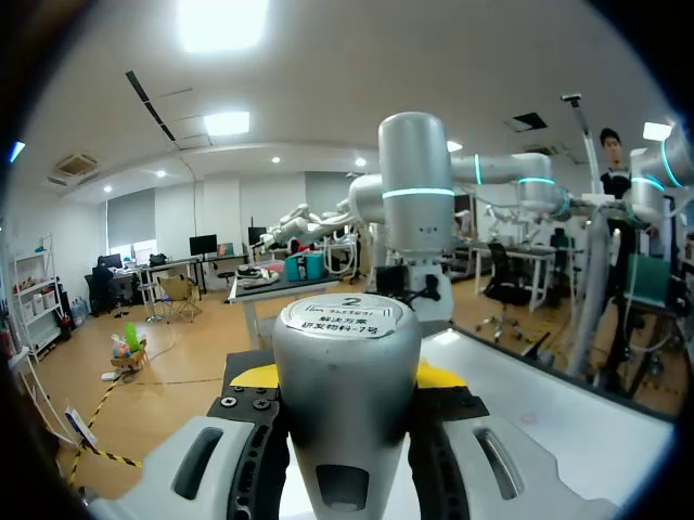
Query: camera to the spot at pixel (519, 215) distance pls
No need to be exact.
Result: ~3.1 metres.
Query: Depth of the spot at pixel (227, 155) from the viewer? No need to be exact.
Result: ~3.1 metres.
Query: Camera distance of the spot at pixel (422, 231)? No need to be exact.
Result: ~0.3 metres.
Query: I'd like to know the distance between the spot at pixel (519, 215) and the spot at pixel (427, 216). No need to be exact.
Result: ~4.0 metres.
Query: how far apart the spot at pixel (467, 321) and the spot at pixel (422, 231)
No need to be exact.
Result: ~2.6 metres.
Query: In three-dimensional space, how far apart are the spot at pixel (227, 155) and the spot at pixel (221, 296)? No need to be exact.
Result: ~2.6 metres.
